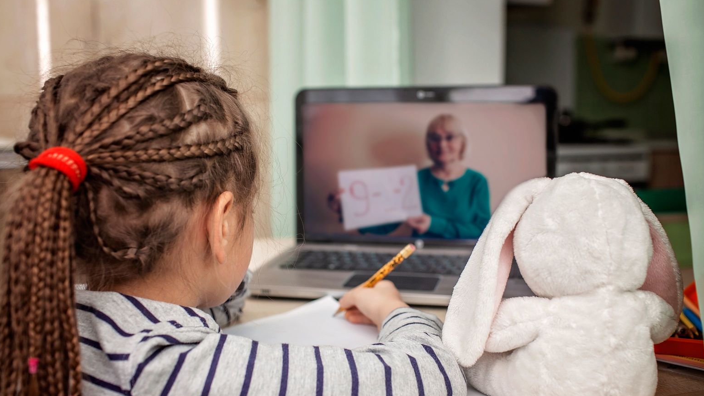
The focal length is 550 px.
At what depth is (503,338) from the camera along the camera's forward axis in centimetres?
41

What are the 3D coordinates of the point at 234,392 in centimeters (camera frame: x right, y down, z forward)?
(-8, 14, 39)

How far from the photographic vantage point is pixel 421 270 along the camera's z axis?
2.63 feet

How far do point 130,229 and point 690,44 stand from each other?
442 mm

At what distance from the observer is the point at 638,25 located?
110 inches

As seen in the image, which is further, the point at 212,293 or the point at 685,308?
the point at 685,308

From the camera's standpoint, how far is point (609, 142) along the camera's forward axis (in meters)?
2.54

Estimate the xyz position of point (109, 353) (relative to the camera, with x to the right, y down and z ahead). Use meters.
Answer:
(-0.17, 0.11, 0.39)

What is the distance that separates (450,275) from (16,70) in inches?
67.5

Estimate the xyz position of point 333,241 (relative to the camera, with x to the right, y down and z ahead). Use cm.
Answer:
(-3, 8, 95)

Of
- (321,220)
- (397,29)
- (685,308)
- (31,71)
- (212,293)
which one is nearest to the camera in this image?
(212,293)

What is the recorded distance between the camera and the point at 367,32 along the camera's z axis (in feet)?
4.35

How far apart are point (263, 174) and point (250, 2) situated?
1293mm

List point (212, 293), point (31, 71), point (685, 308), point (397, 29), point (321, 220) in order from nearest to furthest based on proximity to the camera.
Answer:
point (212, 293) < point (685, 308) < point (321, 220) < point (397, 29) < point (31, 71)

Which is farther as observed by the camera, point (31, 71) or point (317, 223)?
point (31, 71)

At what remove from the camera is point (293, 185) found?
1072 mm

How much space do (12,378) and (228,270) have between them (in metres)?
0.18

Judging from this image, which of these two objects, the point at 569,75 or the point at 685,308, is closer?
the point at 685,308

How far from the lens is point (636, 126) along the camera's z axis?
9.54 feet

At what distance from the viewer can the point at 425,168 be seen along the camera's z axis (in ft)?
3.04

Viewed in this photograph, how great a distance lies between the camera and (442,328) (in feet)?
1.52

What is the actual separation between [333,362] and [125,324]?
0.16m

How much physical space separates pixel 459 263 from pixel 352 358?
16.9 inches
